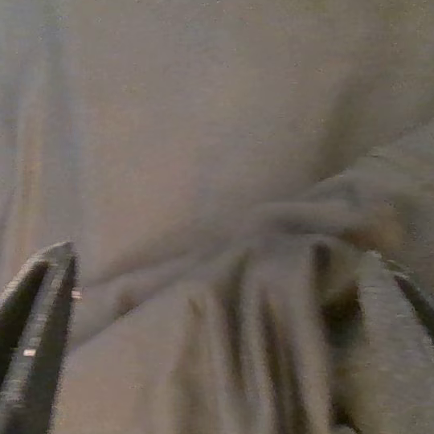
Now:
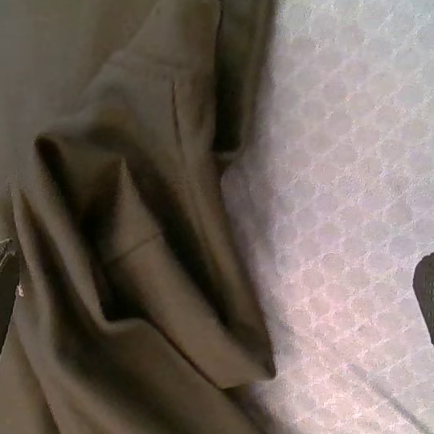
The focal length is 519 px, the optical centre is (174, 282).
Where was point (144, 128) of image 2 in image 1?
[420, 246]
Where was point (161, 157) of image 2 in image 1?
[430, 280]
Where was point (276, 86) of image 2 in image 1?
out of view
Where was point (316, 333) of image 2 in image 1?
out of view
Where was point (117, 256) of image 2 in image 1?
[349, 370]
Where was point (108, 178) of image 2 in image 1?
[361, 289]
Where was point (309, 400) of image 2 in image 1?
out of view
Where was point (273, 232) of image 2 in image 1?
out of view
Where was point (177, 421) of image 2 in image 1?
out of view
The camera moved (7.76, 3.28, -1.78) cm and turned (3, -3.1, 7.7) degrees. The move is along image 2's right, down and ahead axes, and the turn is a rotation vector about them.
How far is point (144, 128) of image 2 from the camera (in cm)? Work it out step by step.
Same point in image 1: (420, 246)
Lens distortion: small
With the camera's turn undone = (420, 246) rotated by (-3, 3.1, -7.7) degrees = (449, 237)
Parallax in x = 449 - 144 = 305 px
Pixels from centre = 449 - 174 = 275 px
Depth = (focal length * move right - pixels from centre * move ahead) / parallax = (519 * 7.76 - 275 * (-1.78)) / 305 = (4027.44 - (-489.5)) / 305 = 4516.94 / 305 = 14.8 cm
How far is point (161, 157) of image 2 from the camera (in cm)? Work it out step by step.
Same point in image 1: (430, 280)
Lens distortion: small
With the camera's turn undone = (430, 280) rotated by (-3, 3.1, -7.7) degrees = (465, 270)
Parallax in x = 465 - 161 = 304 px
Pixels from centre = 465 - 174 = 291 px
Depth = (focal length * move right - pixels from centre * move ahead) / parallax = (519 * 7.76 - 291 * (-1.78)) / 304 = (4027.44 - (-517.98)) / 304 = 4545.42 / 304 = 15.0 cm
